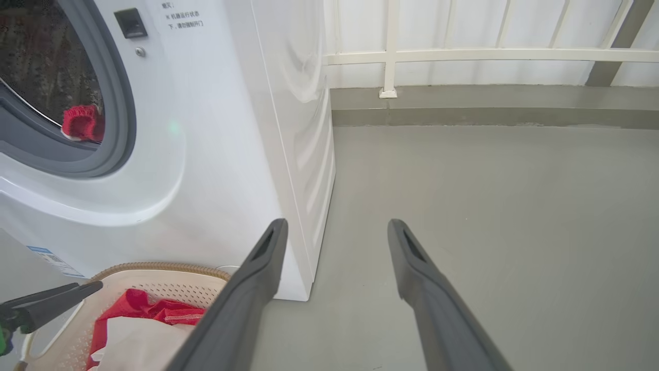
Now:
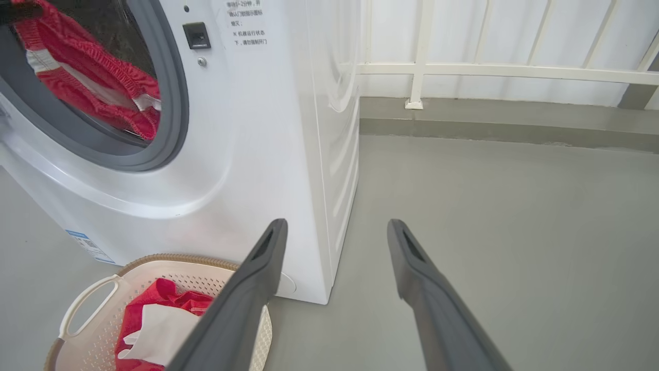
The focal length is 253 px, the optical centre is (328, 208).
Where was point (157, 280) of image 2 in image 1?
[127, 291]
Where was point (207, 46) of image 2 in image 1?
[143, 34]
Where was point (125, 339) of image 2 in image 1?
[93, 356]
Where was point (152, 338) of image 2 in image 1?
[122, 353]
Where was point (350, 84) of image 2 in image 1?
[316, 73]
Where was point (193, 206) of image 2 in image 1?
[154, 211]
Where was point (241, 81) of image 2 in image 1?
[182, 69]
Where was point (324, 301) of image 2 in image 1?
[304, 298]
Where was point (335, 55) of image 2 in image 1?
[293, 41]
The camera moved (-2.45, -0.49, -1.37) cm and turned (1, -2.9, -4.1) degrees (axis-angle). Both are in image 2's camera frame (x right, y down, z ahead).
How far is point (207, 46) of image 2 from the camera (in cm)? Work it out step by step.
Same point in image 1: (143, 34)
Lens distortion: too large to triangulate
Depth by eye ≈ 24.0 cm
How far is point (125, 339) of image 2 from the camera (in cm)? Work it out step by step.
Same point in image 1: (93, 356)
Lens distortion: too large to triangulate
Depth by eye ≈ 36.8 cm
